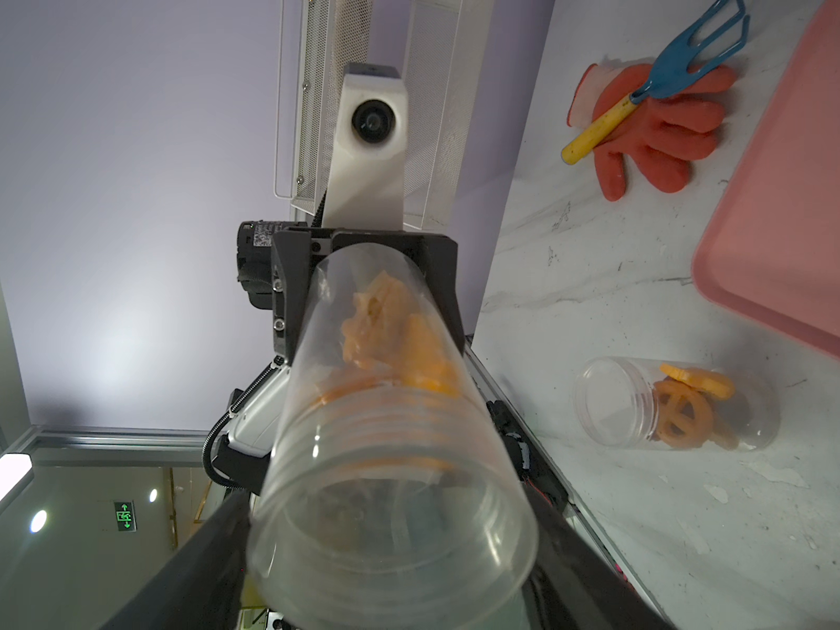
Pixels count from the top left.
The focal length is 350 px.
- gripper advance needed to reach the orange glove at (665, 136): 32.0 centimetres.
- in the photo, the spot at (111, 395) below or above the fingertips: Above.
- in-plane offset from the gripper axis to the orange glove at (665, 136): 28.0 centimetres right; 7.3 centimetres up.
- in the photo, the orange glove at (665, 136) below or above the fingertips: Above.
